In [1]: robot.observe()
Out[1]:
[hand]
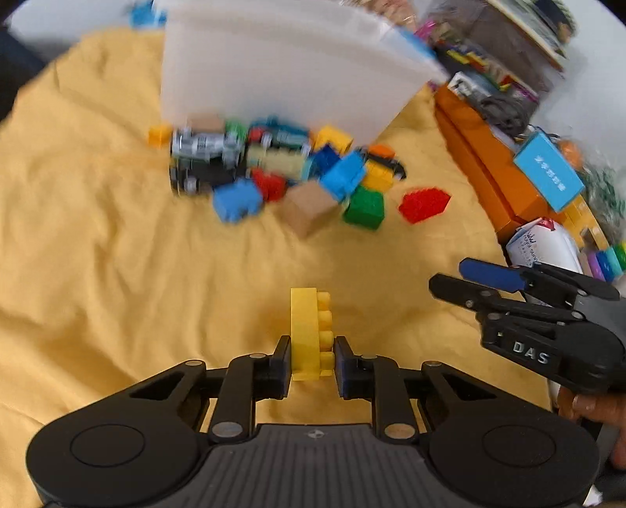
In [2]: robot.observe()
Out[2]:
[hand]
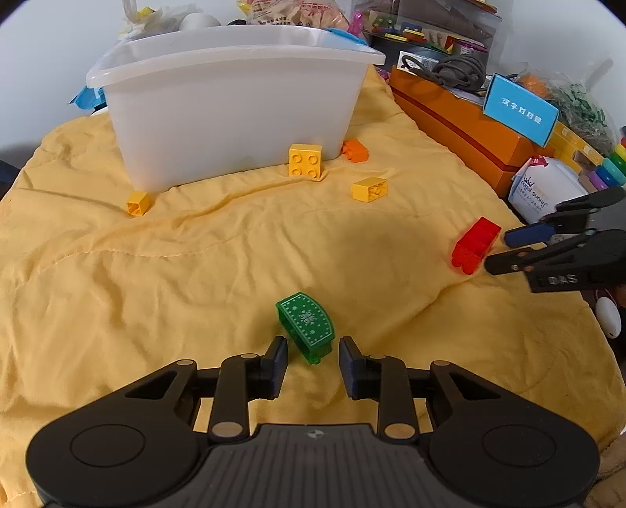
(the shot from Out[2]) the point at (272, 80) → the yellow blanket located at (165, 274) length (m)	0.180
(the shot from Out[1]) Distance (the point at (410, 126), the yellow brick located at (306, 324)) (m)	0.397
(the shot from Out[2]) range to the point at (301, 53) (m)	0.183
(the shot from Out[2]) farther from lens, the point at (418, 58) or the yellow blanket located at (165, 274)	point at (418, 58)
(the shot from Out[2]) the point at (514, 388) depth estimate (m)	0.159
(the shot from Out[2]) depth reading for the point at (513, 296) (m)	0.212
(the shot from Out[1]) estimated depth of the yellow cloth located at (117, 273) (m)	0.151
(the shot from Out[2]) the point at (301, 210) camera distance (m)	0.248
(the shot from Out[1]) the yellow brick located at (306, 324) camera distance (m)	0.144
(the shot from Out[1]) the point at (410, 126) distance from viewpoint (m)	0.396
